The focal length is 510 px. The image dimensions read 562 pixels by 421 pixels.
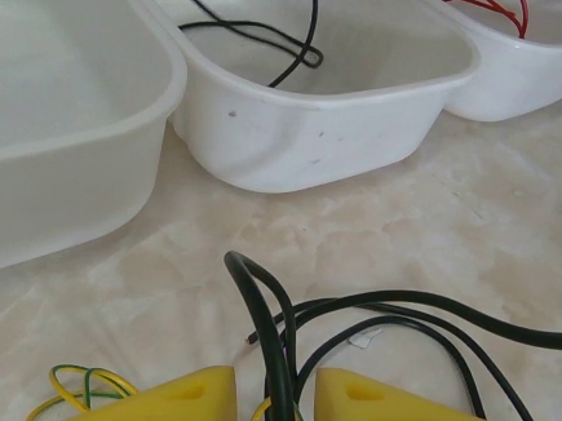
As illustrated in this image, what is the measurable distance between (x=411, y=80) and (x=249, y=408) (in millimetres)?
217

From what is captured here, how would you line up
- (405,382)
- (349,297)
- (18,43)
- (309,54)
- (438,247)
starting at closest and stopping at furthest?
(405,382) → (349,297) → (438,247) → (18,43) → (309,54)

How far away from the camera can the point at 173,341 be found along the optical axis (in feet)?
0.598

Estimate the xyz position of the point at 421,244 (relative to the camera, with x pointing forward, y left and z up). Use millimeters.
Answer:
(247, -68, -16)

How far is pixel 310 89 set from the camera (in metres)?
0.323

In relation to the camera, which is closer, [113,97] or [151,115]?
[151,115]

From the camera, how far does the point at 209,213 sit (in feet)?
0.757

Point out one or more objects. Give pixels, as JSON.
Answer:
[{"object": "yellow-green wire", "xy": [80, 381]}, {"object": "black cable", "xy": [265, 320]}]

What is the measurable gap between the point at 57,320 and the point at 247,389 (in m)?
0.071

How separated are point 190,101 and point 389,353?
131 millimetres

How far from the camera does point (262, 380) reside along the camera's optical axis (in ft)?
0.588

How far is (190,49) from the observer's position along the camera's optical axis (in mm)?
200

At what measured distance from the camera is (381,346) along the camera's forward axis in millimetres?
200

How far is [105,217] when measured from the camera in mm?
191

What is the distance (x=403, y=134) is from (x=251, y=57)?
13.4 centimetres

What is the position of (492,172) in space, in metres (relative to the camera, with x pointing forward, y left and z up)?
(0.304, -0.126, 0.023)

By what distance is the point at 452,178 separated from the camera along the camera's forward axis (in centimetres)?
29.1

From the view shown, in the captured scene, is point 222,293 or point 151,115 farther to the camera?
point 222,293
